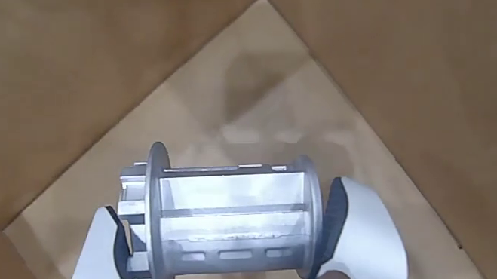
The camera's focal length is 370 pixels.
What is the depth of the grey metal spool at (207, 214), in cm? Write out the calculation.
Physical span ~ 5.8 cm
Edge pixels: (129, 229), (320, 193)
Apparent span = sqrt((320 - 129)**2 + (229 - 193)**2) = 194 px
Distance = focal length * physical span / apparent span = 370 * 5.8 / 194 = 11.1 cm
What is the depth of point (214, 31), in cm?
19.7
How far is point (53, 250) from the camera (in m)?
0.227
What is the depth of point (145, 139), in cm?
21.3
